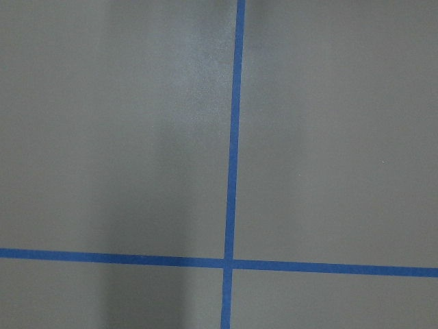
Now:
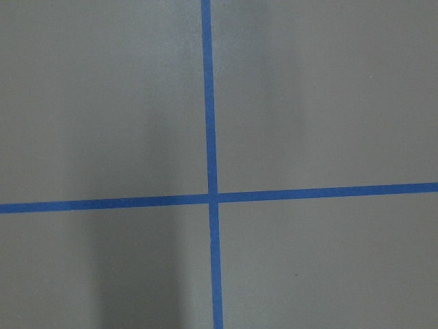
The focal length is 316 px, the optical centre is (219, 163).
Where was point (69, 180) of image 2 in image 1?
[93, 233]
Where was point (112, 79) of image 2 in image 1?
[145, 142]
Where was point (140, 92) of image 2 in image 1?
[169, 156]
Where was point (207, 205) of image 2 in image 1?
[221, 270]
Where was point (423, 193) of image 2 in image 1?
[428, 277]
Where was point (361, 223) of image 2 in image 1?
[368, 301]
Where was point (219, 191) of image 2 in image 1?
[234, 257]
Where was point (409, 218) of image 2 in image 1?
[414, 300]
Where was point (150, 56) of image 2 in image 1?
[182, 124]
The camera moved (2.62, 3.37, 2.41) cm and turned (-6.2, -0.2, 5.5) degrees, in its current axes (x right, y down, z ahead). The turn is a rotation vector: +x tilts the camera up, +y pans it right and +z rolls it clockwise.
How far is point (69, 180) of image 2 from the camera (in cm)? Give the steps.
In image 1: (93, 233)
Lens distortion: small
Corrected for the turn = (93, 233) rotated by (6.2, 0.2, -5.5) degrees = (102, 209)
Disparity in x = 102 − 69 = 33 px
Pixels from centre = 102 − 219 = -117 px
Depth = (focal length × move right − pixels from centre × move ahead) ÷ disparity = (316 × 2.62 − (-117) × 2.41) ÷ 33 = (827.92 − (-281.97)) ÷ 33 = 1109.89 ÷ 33 = 33.6 cm
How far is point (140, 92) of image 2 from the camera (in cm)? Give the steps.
In image 1: (169, 156)
Lens distortion: small
Corrected for the turn = (169, 156) rotated by (6.2, 0.2, -5.5) degrees = (168, 126)
Disparity in y = 126 − 92 = 34 px
Pixels from centre = 126 − 163 = -37 px
Depth = (focal length × move down − pixels from centre × move ahead) ÷ disparity = (316 × 3.37 − (-37) × 2.41) ÷ 34 = (1064.92 − (-89.17)) ÷ 34 = 1154.09 ÷ 34 = 33.9 cm
